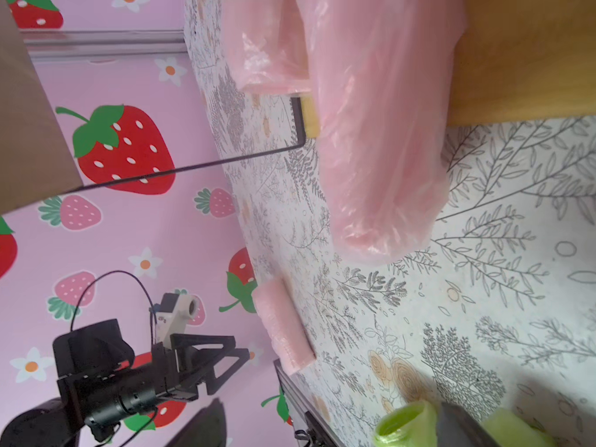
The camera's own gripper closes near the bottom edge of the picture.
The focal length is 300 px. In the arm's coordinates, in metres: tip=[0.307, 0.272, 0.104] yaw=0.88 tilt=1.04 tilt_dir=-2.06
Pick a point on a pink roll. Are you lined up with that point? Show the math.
Pink roll: at (273, 302)
Going straight down, the gripper lands at: (514, 309)
Offset right in the image ≈ -0.277 m
Offset up in the image ≈ -0.215 m, after correcting for the viewing angle (in raw pixels, the point is above the landing spot)
Image right, in the arm's axes = (cos(yaw), sin(yaw)) = (cos(0.88), sin(0.88)) = (0.637, 0.771)
Image up, in the arm's axes = (-sin(yaw), cos(yaw)) = (-0.771, 0.637)
Move = offset right · image right + offset up · image up = -0.277 · (0.637, 0.771) + (-0.215) · (-0.771, 0.637) = (-0.011, -0.351) m
New position = tip + move = (0.307, 0.272) + (-0.011, -0.351) = (0.296, -0.079) m
Length of the move = √((-0.011)² + (-0.351)²) = 0.351 m
Lined up (within 0.02 m)? 0.351 ≥ 0.02, so no
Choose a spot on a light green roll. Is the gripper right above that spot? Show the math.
Light green roll: at (405, 433)
Going straight down, the gripper lands at: (514, 309)
Offset right in the image ≈ -0.013 m
Offset up in the image ≈ -0.099 m
Image right, in the arm's axes = (cos(yaw), sin(yaw)) = (cos(0.88), sin(0.88)) = (0.637, 0.771)
Image up, in the arm's axes = (-sin(yaw), cos(yaw)) = (-0.771, 0.637)
Move = offset right · image right + offset up · image up = -0.013 · (0.637, 0.771) + (-0.099) · (-0.771, 0.637) = (0.068, -0.073) m
New position = tip + move = (0.307, 0.272) + (0.068, -0.073) = (0.375, 0.199) m
Length of the move = √(0.068² + (-0.073)²) = 0.100 m
Lined up (within 0.02 m)? 0.100 ≥ 0.02, so no
